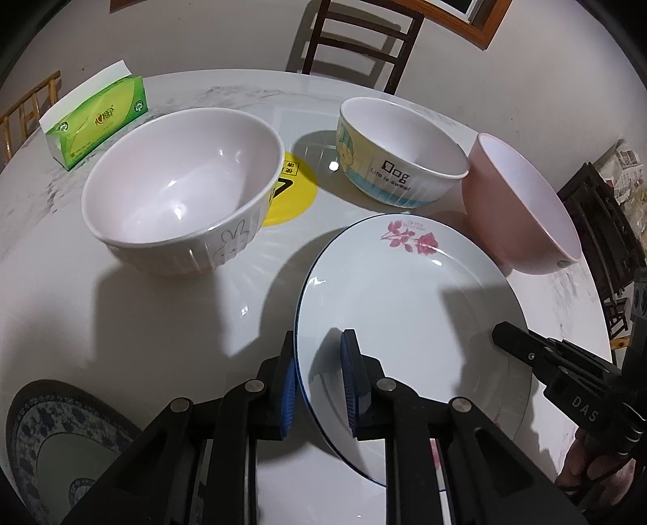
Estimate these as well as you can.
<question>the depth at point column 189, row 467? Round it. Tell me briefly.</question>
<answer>The distance between the lens and point column 189, row 467 is 2 in.</answer>
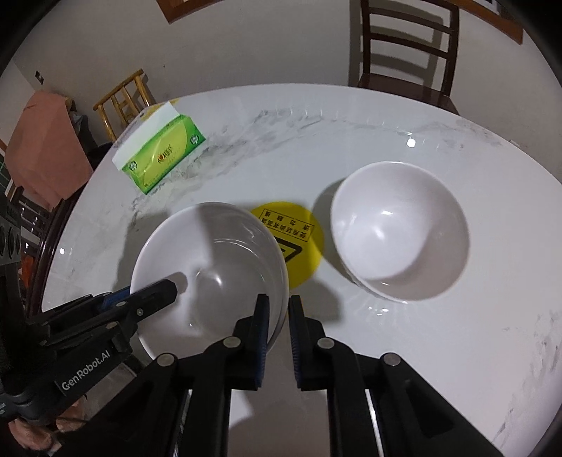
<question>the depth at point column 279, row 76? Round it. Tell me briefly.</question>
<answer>The distance between the lens and point column 279, row 76 is 31 in.</answer>
